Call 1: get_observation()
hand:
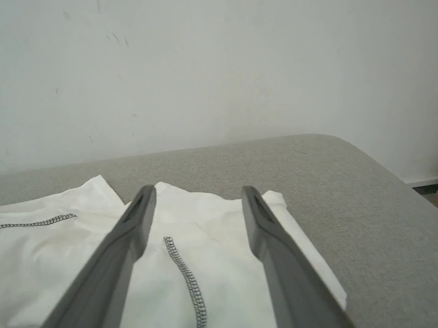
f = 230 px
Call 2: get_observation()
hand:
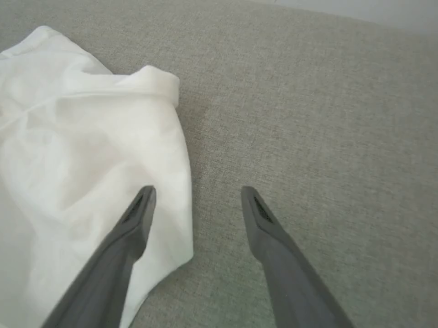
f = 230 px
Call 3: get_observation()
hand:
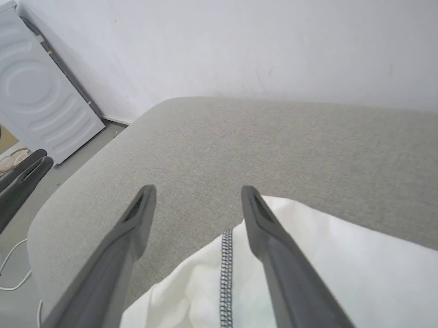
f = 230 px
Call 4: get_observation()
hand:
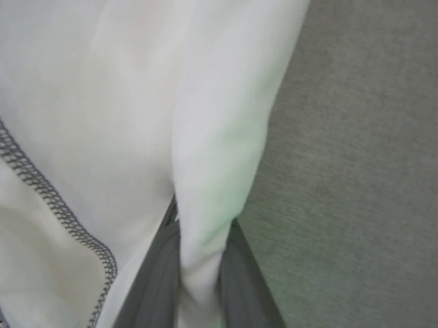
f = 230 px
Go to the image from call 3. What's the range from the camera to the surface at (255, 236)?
8.7cm.
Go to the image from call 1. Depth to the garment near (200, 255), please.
22.5cm.
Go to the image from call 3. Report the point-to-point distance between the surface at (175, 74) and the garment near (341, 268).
68.6cm.
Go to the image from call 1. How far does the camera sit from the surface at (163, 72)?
47.2cm.
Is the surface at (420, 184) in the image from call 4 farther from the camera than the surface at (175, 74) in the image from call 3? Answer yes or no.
No.
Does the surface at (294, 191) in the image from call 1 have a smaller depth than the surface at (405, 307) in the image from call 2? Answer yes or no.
No.
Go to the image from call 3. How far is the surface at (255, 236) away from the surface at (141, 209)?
4.6cm.
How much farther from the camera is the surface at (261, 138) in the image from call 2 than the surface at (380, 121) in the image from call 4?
5.3cm.
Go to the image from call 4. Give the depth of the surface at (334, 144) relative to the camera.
11.6cm.
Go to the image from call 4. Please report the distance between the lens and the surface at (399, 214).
11.3cm.
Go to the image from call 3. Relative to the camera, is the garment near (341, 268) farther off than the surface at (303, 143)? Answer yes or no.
No.
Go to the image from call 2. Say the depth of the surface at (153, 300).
12.7cm.
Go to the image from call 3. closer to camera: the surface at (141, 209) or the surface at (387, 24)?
The surface at (141, 209).
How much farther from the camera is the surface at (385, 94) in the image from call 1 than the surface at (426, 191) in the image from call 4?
45.5cm.
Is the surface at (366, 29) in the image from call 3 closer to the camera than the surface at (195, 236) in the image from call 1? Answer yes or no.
No.
